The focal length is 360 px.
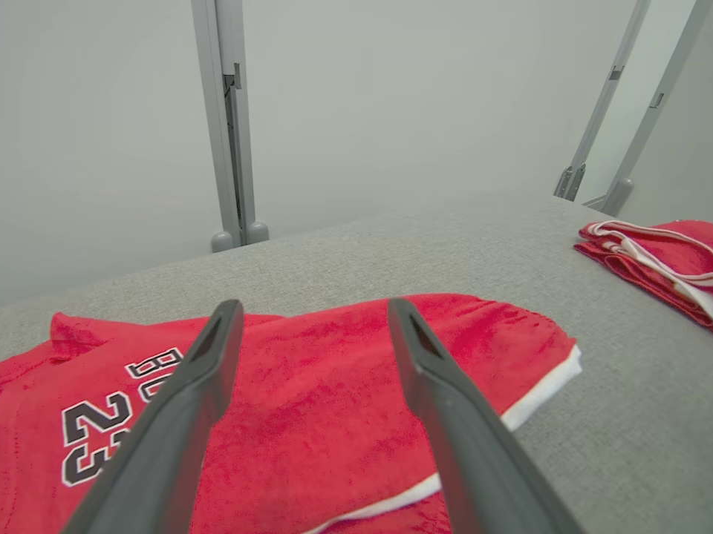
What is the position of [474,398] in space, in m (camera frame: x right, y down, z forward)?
(0.023, 0.026, 0.072)

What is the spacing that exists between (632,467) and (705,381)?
144 millimetres

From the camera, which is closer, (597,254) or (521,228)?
(597,254)

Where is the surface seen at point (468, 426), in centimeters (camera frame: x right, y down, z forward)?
(2.0, 2.9, 6.7)

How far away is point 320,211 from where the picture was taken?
0.744 m

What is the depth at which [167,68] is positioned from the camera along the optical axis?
47.2 centimetres

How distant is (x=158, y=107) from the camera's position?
486 mm

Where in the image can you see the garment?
(311, 400)

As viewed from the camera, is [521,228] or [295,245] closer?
[295,245]

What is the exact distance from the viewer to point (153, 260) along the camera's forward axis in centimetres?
58.0

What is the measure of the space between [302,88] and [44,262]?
47.6 cm

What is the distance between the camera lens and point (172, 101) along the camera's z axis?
1.623 ft

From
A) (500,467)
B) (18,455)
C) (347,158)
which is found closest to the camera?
(500,467)

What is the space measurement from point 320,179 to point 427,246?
1.160ft

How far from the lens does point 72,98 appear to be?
0.424 metres

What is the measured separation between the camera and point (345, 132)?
2.237 ft

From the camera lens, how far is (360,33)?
60.3cm

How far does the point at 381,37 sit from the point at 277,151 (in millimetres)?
257

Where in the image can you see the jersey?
[689, 259]
